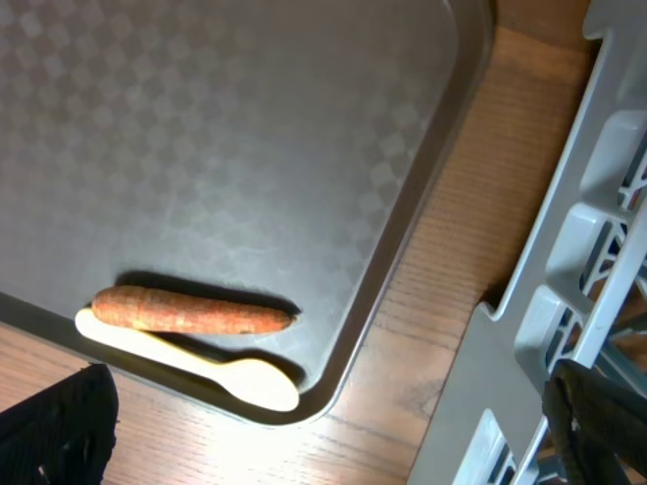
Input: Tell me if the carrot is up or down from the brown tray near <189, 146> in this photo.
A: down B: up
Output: A
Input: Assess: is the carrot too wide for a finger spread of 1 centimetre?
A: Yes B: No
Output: A
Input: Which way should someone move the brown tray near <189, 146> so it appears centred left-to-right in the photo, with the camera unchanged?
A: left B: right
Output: B
